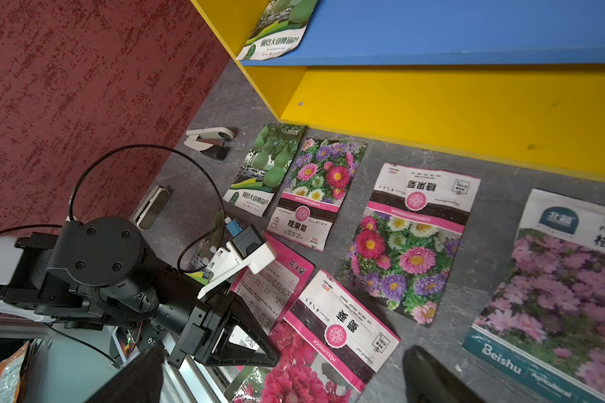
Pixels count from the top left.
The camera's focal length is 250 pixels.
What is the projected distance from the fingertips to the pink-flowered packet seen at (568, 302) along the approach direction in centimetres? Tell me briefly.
10.6 cm or so.

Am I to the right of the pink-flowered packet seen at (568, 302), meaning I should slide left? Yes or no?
no

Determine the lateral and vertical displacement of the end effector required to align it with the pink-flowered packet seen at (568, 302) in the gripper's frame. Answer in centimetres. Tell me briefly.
It's 25.1 cm to the right and 7.2 cm down.

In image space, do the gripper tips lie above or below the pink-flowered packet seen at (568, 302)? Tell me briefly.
In the picture, the gripper tips are below the pink-flowered packet seen at (568, 302).

